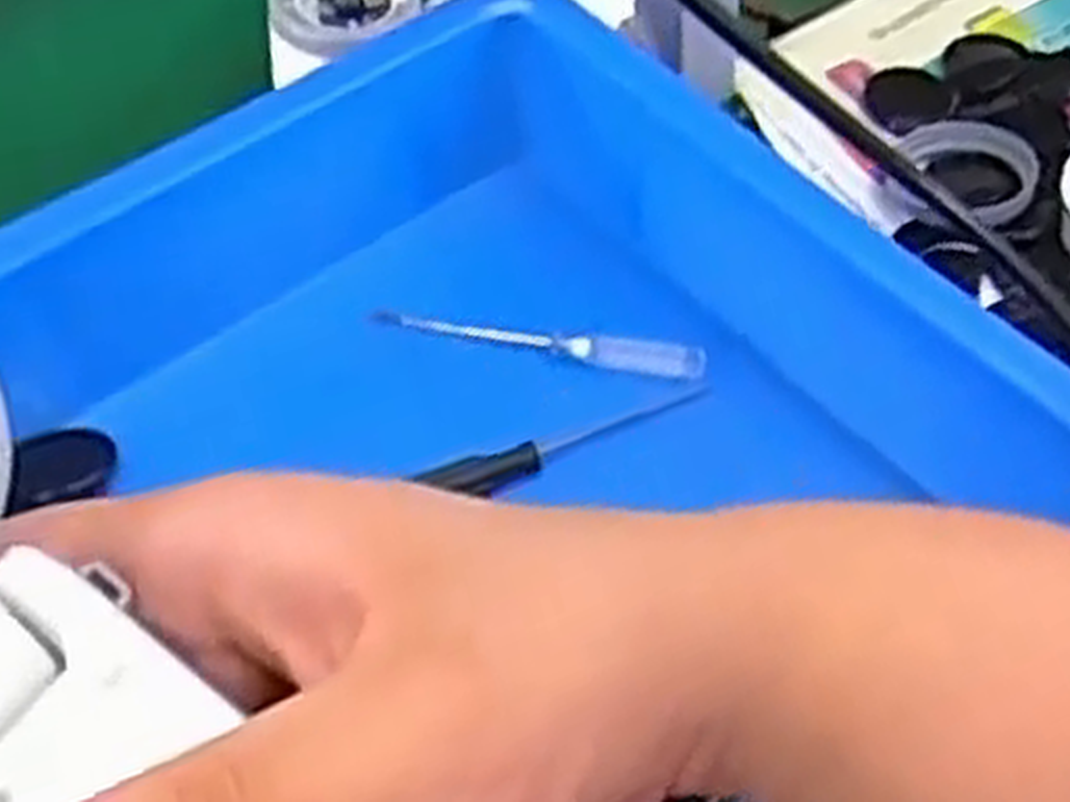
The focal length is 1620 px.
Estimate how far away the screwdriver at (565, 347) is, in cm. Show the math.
Edges: (379, 321), (706, 364)
Real size parallel to the image plane ≈ 11.7 cm
Apparent size = √((706 − 379)² + (364 − 321)²) = 330 px
Distance = focal length × real size ÷ apparent size = 1620 × 11.7 ÷ 330 = 57.4 cm
